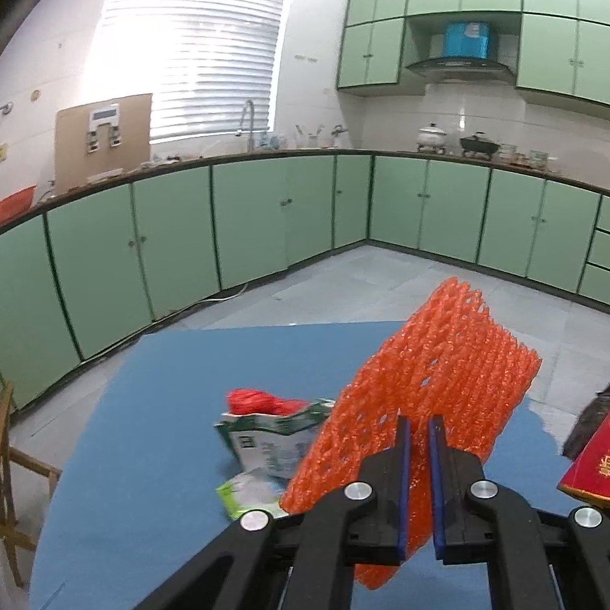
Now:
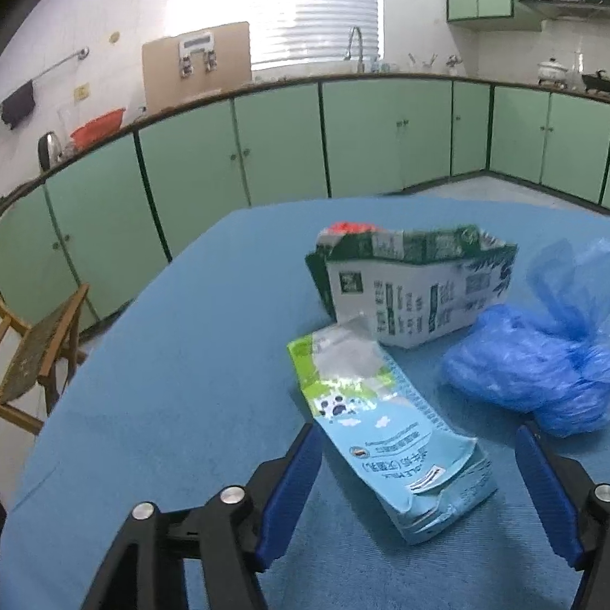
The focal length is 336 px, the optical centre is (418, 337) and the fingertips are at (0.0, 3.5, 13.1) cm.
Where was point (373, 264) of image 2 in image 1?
[259, 432]
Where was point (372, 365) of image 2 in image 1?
[270, 497]
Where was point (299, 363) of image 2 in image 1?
[225, 500]
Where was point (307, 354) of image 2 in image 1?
[229, 493]
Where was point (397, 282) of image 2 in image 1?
[276, 443]
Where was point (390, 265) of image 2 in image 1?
[270, 433]
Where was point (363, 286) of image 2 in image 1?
[255, 444]
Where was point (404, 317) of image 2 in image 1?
[283, 462]
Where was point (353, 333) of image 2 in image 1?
[255, 478]
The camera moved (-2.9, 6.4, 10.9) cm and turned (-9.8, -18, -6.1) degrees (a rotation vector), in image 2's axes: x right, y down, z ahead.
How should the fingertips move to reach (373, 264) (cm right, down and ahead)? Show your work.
In image 1: (259, 432)
Lens distortion: too large to triangulate
Estimated depth ≈ 18.1 cm
Right of the camera = (x - centre x) * depth / focal length = (373 - 418) * 18.1 / 336 = -2.4 cm
Down from the camera = (y - centre y) * depth / focal length = (264 - 337) * 18.1 / 336 = -3.9 cm
From the fingertips = (right, down, depth) - fingertips = (-2.4, -3.9, 18.1) - (0.0, 3.5, 13.1) = (-2.4, -7.4, 5.0) cm
If I closed now, would that point be between the fingertips? no
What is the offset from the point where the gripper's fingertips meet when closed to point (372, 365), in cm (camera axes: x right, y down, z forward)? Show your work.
In image 1: (270, 497)
Lens distortion: too large to triangulate
Estimated depth ≈ 17.1 cm
Right of the camera = (x - centre x) * depth / focal length = (372 - 418) * 17.1 / 336 = -2.3 cm
Down from the camera = (y - centre y) * depth / focal length = (365 - 337) * 17.1 / 336 = 1.4 cm
From the fingertips = (right, down, depth) - fingertips = (-2.3, 1.4, 17.1) - (0.0, 3.5, 13.1) = (-2.3, -2.1, 4.0) cm
If I closed now, would that point be between the fingertips? no
